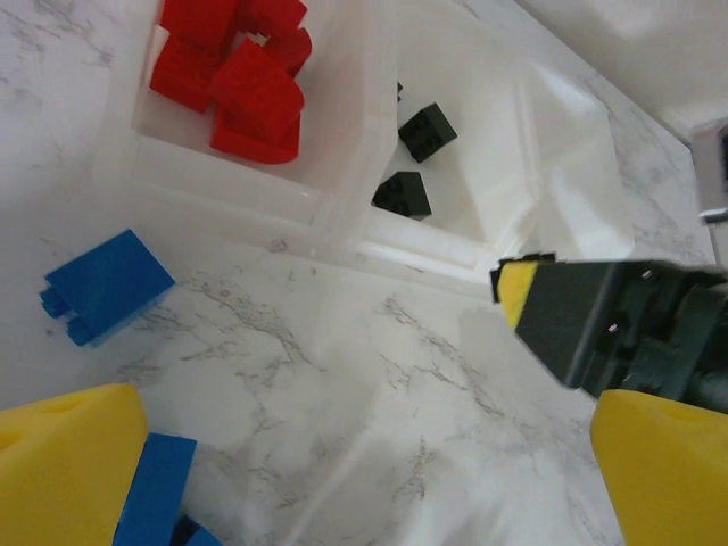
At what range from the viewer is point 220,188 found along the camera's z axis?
0.712ft

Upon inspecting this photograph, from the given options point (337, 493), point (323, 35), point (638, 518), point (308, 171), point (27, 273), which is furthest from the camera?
point (323, 35)

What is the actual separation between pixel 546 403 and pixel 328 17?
0.327 metres

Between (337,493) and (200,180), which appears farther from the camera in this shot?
(337,493)

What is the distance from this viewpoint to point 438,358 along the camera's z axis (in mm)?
309

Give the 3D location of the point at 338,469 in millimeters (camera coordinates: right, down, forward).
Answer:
(-13, 110, 247)

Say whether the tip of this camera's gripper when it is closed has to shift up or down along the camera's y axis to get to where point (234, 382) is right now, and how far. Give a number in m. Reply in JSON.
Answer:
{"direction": "down", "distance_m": 0.028}

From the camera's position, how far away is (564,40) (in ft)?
1.951

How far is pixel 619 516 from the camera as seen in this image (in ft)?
0.283

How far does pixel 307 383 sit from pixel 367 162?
127 millimetres

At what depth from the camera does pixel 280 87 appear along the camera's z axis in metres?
0.241

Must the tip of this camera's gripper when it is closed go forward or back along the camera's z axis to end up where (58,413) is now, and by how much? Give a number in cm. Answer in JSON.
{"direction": "back", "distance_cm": 1.7}

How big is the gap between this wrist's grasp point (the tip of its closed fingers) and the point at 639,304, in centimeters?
13.7

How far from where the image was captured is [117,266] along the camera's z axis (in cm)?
18.9

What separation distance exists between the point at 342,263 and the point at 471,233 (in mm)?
96

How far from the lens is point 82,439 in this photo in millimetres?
77

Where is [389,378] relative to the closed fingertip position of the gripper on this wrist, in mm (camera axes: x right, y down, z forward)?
(16, 38, 188)

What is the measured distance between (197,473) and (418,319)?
6.54 inches

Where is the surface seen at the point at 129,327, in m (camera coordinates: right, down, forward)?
(-0.112, 0.027, 0.213)

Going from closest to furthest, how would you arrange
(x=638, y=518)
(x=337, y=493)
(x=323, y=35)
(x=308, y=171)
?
(x=638, y=518), (x=337, y=493), (x=308, y=171), (x=323, y=35)

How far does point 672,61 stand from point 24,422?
0.782m

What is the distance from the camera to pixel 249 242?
26.0cm

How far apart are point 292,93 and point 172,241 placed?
0.342 ft

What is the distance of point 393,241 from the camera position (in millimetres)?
269

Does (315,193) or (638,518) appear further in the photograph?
(315,193)

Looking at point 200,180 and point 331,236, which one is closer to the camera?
point 200,180

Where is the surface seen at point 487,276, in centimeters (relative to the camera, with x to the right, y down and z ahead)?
(8.7, 0.4, 31.0)
